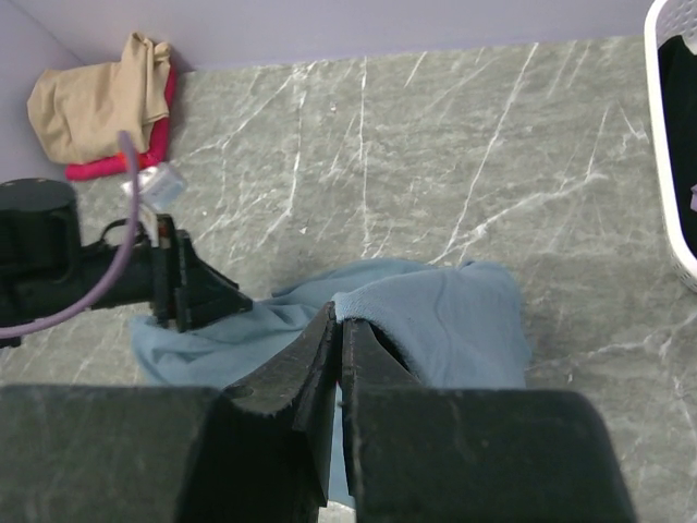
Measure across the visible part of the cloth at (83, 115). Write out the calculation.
Physical size ≈ 25.1 cm
Edge pixels: (37, 136), (166, 80)
Size in the image = √((166 - 37)² + (136 - 80)²) = 141 px
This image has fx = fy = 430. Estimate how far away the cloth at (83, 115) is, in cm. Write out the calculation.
Depth = focal length × physical size / size in the image = 430 × 25.1 / 141 = 76.5 cm
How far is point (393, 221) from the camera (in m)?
0.55
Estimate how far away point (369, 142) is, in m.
0.60
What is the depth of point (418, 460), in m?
0.03
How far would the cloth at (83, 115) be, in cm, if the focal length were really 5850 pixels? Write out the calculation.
Depth = focal length × physical size / size in the image = 5850 × 25.1 / 141 = 1041.4 cm
